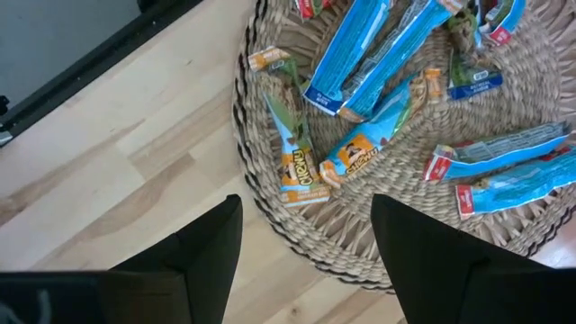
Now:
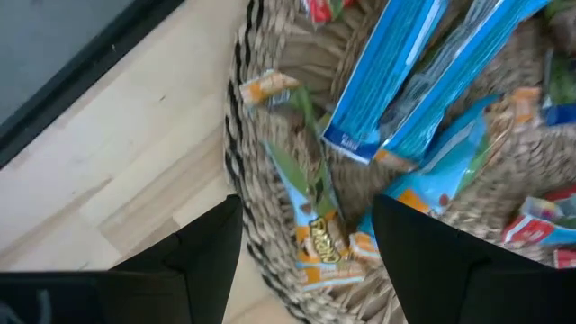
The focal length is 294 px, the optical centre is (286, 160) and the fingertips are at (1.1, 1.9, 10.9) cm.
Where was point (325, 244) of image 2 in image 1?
[303, 169]
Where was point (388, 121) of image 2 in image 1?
[348, 87]
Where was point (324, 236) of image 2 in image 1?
[302, 162]
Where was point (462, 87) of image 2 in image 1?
[396, 68]
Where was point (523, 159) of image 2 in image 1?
[437, 122]
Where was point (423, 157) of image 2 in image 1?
[371, 114]
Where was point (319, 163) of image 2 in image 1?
[301, 113]
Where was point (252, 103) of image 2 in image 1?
[256, 68]
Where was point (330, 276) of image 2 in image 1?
[305, 197]
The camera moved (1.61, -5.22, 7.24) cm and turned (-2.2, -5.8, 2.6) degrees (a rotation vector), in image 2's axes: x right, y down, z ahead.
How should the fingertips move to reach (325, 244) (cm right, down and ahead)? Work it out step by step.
Match in image 1: (303, 169)
Lens distortion: small
Corrected for the turn = (303, 169) rotated by (2.2, 5.8, -2.6) degrees = (333, 156)
Parallax in y = 156 - 244 = -88 px
Pixels from centre = 156 - 160 = -4 px
Depth = (focal length · move down - pixels from centre · move ahead) / parallax = (294 · (-5.22) - (-4) · 7.24) / (-88) = (-1534.68 - (-28.96)) / (-88) = -1505.72 / (-88) = 17.1 cm
Right of the camera = (x - centre x) · depth / focal length = (325 - 286) · 17.1 / 294 = 2.3 cm
Down from the camera = (y - centre y) · depth / focal length = (244 - 160) · 17.1 / 294 = 4.9 cm
Offset = (right, down, depth) - fingertips = (2.3, 4.9, 17.1) - (1.1, 1.9, 10.9) = (1.2, 3.0, 6.2) cm
Between the fingers? no
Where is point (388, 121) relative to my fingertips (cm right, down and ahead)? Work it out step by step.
Match in image 1: (348, 87)
Lens distortion: small
Corrected for the turn = (348, 87) rotated by (2.2, 5.8, -2.6) degrees = (377, 69)
Parallax in y = 69 - 121 = -52 px
Pixels from centre = 69 - 160 = -91 px
Depth = (focal length · move down - pixels from centre · move ahead) / parallax = (294 · (-5.22) - (-91) · 7.24) / (-52) = (-1534.68 - (-658.84)) / (-52) = -875.84 / (-52) = 16.8 cm
Right of the camera = (x - centre x) · depth / focal length = (388 - 286) · 16.8 / 294 = 5.8 cm
Down from the camera = (y - centre y) · depth / focal length = (121 - 160) · 16.8 / 294 = -2.2 cm
Offset = (right, down, depth) - fingertips = (5.8, -2.2, 16.8) - (1.1, 1.9, 10.9) = (4.7, -4.1, 5.9) cm
Between the fingers? no
